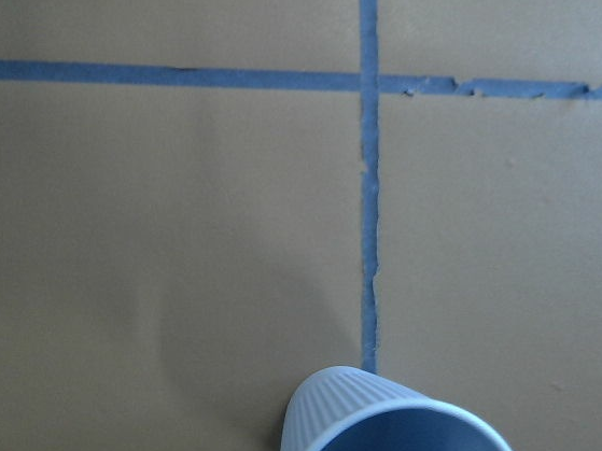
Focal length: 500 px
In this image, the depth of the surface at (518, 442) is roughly 26.8 cm.
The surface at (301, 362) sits 25.6 cm from the camera.
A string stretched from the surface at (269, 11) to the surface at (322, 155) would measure 8.0 cm.
